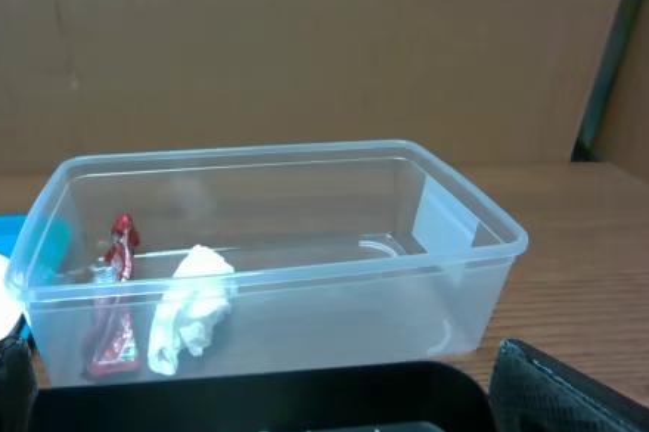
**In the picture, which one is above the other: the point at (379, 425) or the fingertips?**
The fingertips

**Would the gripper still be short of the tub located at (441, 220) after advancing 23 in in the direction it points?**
No

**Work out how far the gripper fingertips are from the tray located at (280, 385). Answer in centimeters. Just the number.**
19.3

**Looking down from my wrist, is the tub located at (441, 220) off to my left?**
No

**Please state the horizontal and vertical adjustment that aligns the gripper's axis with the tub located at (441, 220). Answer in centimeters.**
15.0 to the right; 11.8 down

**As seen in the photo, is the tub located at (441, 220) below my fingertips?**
No

